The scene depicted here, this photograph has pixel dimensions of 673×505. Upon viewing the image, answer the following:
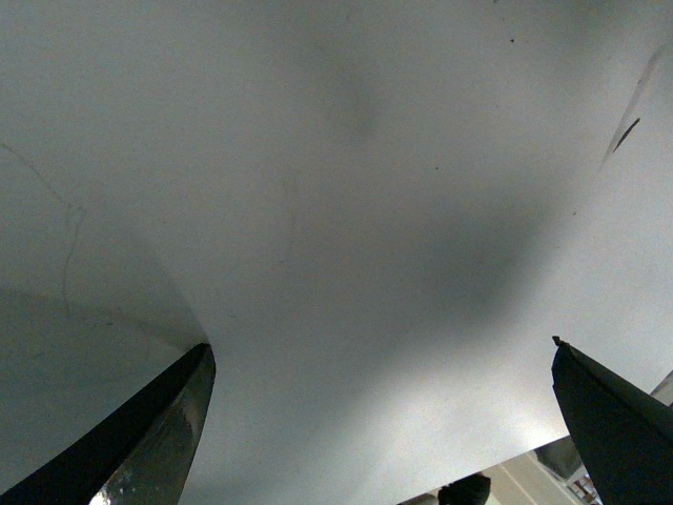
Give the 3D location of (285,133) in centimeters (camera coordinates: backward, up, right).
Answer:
(-8.3, 2.5, -1.0)

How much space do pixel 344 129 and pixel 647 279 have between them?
29.3 cm

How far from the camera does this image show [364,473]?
20.1 centimetres

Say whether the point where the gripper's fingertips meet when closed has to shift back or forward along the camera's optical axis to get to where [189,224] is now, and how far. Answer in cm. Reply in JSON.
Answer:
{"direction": "back", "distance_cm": 1.9}

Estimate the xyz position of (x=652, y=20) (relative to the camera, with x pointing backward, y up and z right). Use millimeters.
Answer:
(-127, 73, 97)

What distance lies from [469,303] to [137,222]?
0.125 meters

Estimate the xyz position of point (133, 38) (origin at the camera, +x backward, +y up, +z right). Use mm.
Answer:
(-61, 32, -30)

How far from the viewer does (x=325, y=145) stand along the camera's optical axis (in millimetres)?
89

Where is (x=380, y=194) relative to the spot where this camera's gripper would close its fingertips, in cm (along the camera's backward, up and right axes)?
(-0.4, 3.7, 0.2)

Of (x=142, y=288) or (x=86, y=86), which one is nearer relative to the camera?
(x=86, y=86)

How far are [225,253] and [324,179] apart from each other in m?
0.027

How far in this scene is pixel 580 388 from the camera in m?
0.089

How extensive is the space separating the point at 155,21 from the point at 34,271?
46 millimetres

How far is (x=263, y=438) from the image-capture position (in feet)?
0.442

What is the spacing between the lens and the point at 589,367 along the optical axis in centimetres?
8.9

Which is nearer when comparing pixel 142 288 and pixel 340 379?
pixel 142 288

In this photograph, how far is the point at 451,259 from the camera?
13.8cm

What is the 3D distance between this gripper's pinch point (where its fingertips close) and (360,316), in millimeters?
27

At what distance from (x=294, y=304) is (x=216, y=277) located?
2.5cm

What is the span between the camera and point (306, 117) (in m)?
0.083

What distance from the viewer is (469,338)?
0.180 m

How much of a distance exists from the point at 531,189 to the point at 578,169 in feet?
0.086

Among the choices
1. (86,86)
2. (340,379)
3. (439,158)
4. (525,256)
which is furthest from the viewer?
(525,256)

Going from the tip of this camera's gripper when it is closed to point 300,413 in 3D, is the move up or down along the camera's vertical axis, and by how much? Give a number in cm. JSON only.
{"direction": "down", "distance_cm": 3.0}

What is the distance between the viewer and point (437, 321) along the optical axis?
15.6 centimetres

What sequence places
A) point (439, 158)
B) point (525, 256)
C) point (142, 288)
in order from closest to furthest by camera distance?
point (142, 288) → point (439, 158) → point (525, 256)

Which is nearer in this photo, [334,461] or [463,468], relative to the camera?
[334,461]
